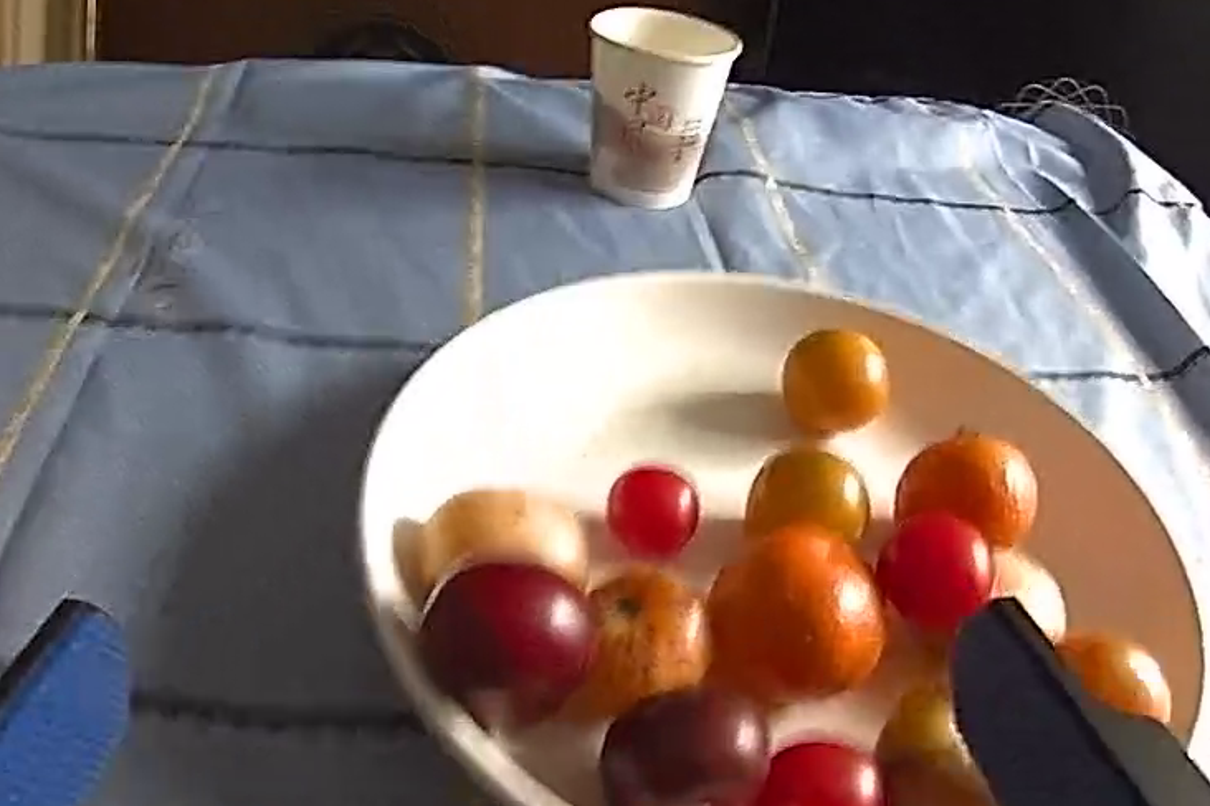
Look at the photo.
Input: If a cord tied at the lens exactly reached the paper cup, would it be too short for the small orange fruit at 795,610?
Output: no
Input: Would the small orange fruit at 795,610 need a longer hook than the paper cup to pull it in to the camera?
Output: no
